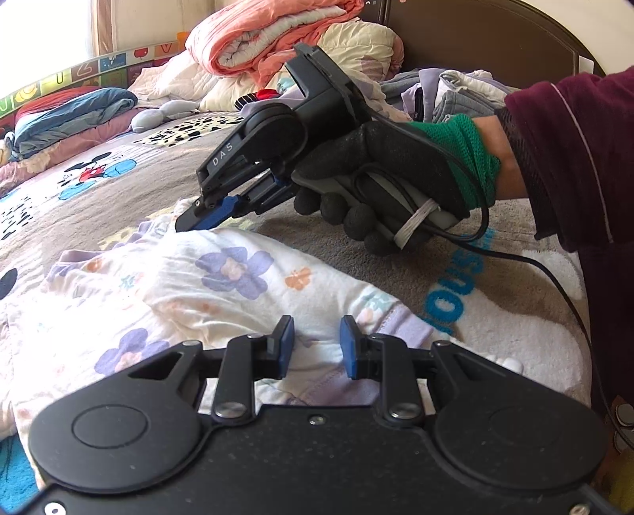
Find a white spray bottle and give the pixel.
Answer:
I can't tell, because I don't see any white spray bottle.
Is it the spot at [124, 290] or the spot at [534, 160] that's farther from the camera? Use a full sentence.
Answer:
Comparing how far the spot at [124, 290] and the spot at [534, 160] are from the camera, the farther is the spot at [124, 290].
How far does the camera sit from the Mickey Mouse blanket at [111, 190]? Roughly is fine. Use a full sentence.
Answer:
The camera is separated from the Mickey Mouse blanket at [111, 190] by 38 cm.
